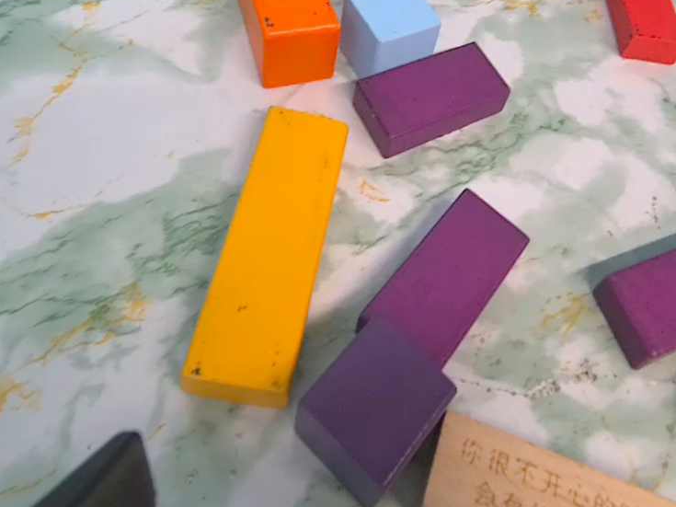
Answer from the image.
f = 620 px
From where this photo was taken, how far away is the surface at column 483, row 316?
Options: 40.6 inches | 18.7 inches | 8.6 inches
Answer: 8.6 inches
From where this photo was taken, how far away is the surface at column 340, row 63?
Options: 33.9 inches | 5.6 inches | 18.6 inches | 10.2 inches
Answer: 10.2 inches
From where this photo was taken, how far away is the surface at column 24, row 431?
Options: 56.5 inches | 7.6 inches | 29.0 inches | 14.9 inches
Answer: 7.6 inches
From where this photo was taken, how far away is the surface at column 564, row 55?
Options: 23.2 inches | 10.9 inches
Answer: 10.9 inches
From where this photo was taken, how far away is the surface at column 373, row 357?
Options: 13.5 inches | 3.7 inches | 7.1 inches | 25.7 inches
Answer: 7.1 inches
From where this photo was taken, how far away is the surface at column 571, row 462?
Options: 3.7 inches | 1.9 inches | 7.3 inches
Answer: 7.3 inches
